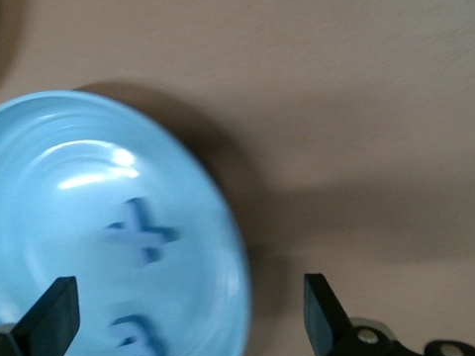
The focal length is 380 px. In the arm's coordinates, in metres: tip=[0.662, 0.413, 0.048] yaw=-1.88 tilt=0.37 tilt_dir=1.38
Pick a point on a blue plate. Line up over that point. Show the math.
Blue plate: at (64, 184)
Spot straight below the gripper: (219, 248)
Gap right in the image ≈ -0.092 m
Gap up in the image ≈ 0.026 m
Image right, in the arm's axes = (cos(yaw), sin(yaw)) = (cos(-1.88), sin(-1.88)) = (-0.304, -0.953)
Image up, in the arm's axes = (-sin(yaw), cos(yaw)) = (0.953, -0.304)
Move = gap right × image right + gap up × image up = -0.092 × (-0.304, -0.953) + 0.026 × (0.953, -0.304) = (0.053, 0.080) m
Target = tip + move = (0.662, 0.413) + (0.053, 0.080) = (0.715, 0.493) m
Length of the move = √(0.053² + 0.080²) = 0.096 m
Already lined up (within 0.02 m)? 0.096 ≥ 0.02, so no
